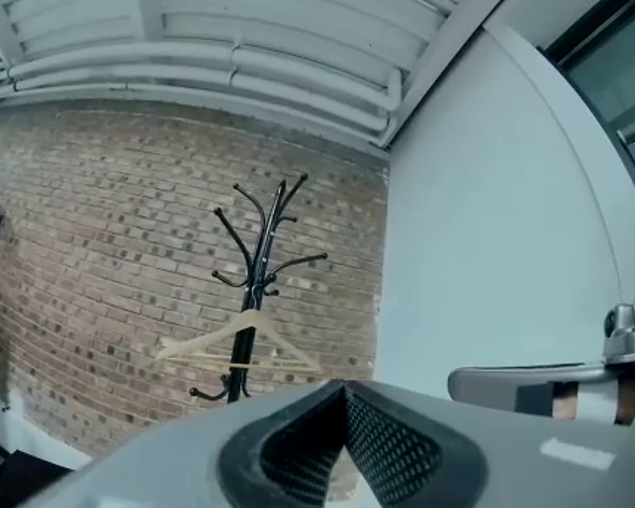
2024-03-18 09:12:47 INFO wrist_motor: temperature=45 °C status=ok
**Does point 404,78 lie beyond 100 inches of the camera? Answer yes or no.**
No.

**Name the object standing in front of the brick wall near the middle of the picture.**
It is a black coat rack with curved hooks.

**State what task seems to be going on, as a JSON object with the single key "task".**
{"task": "handling a clothes hanger at a coat stand"}

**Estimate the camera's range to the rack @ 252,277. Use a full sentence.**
The distance between the lens and the rack @ 252,277 is 25.3 inches.

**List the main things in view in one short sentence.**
In view are a black coat rack, a light-coloured clothes hanger, a brick wall, white ceiling pipes, a pale wall and part of a gripper.

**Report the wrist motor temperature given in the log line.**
The wrist motor temperature is 45 °C.

